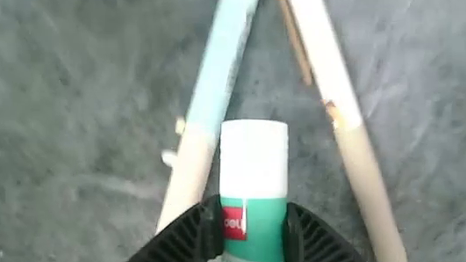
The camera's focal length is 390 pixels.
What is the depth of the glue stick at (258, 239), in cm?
11.6
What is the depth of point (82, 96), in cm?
13.9
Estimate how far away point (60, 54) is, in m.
0.138
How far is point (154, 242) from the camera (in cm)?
10.2
